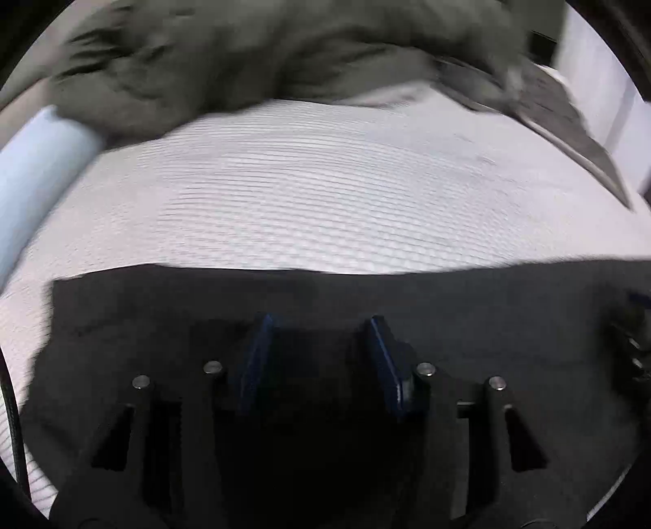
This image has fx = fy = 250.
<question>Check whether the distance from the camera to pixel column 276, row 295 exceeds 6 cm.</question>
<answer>yes</answer>
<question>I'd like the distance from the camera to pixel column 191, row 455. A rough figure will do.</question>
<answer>Measured from the camera, pixel column 191, row 455 is 4 cm away.</answer>
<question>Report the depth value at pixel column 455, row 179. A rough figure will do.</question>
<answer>Measured from the camera, pixel column 455, row 179 is 22 cm away.</answer>
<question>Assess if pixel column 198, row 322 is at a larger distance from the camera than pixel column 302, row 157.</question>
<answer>no</answer>
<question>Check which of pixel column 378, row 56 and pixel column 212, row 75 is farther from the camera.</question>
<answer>Comparing pixel column 212, row 75 and pixel column 378, row 56, the more distant object is pixel column 378, row 56.</answer>
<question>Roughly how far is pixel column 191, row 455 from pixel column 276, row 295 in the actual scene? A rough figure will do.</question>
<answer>The straight-line distance between pixel column 191, row 455 and pixel column 276, row 295 is 10 cm.</answer>
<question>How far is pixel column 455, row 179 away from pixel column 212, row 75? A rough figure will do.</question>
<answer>The segment joining pixel column 455, row 179 and pixel column 212, row 75 has a length of 34 cm.</answer>
